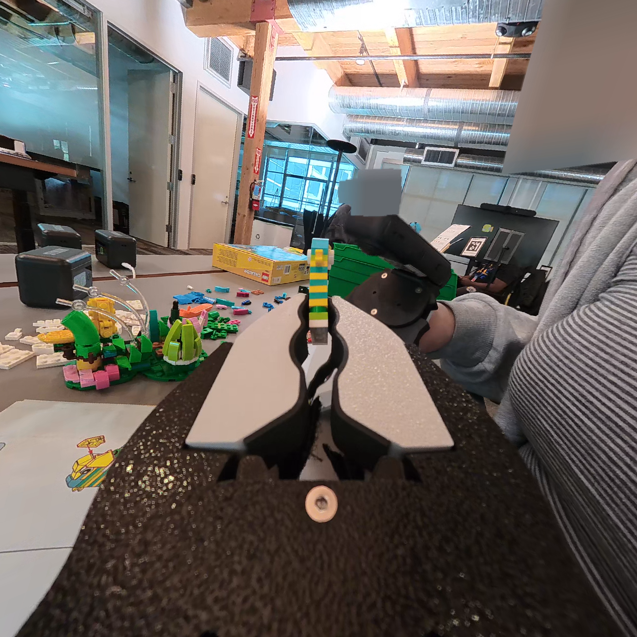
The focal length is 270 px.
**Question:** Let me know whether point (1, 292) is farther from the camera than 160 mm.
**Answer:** yes

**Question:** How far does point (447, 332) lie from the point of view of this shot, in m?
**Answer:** 0.269 m

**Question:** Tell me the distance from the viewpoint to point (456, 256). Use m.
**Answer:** 4.167 m

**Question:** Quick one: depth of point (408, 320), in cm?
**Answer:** 21.9 cm

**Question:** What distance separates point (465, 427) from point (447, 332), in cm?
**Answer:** 22.1 cm

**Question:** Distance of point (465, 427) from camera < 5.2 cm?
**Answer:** no

